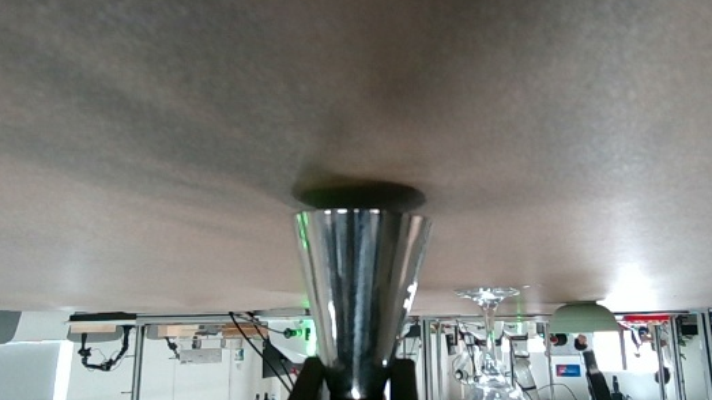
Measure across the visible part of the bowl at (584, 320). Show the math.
True size ≈ 11.8 cm
Edge pixels: (550, 317), (614, 317)
Size in the image = 614 − 550 = 64 px
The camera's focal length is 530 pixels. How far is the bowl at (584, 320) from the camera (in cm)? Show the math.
Distance from the camera = focal length × true size ÷ size in the image = 530 × 11.8 ÷ 64 = 97.7 cm
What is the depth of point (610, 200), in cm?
15.7
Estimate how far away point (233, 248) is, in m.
0.230
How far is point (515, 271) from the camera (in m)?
0.352
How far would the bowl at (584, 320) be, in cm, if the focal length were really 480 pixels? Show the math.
Distance from the camera = focal length × true size ÷ size in the image = 480 × 11.8 ÷ 64 = 88.5 cm
